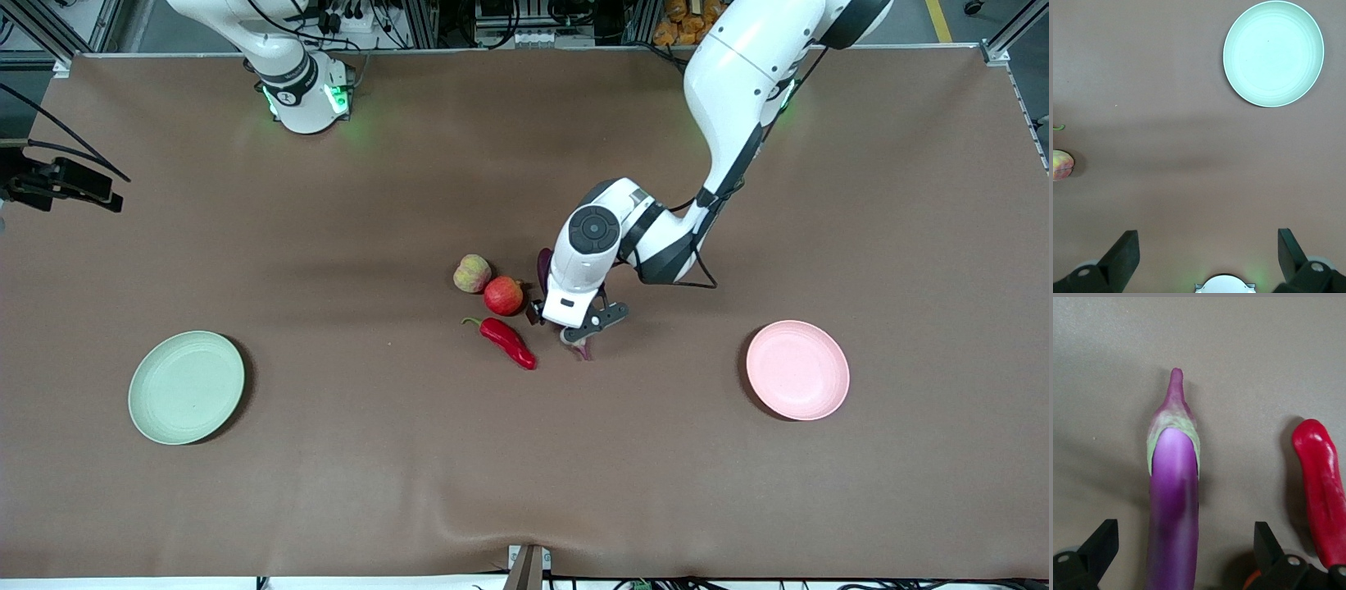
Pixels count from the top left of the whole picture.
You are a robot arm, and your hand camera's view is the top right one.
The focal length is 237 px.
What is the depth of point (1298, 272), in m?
0.104
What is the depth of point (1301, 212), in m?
0.648
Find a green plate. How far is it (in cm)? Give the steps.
Location: (1273, 53)
Opposite edges: (1222, 53), (1323, 53)
Size in the image = 1323 - 1222 = 101 px
True size ≈ 22.5 cm
Depth = focal length · true size / size in the image = 237 · 22.5 / 101 = 52.8 cm
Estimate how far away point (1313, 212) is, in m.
0.647
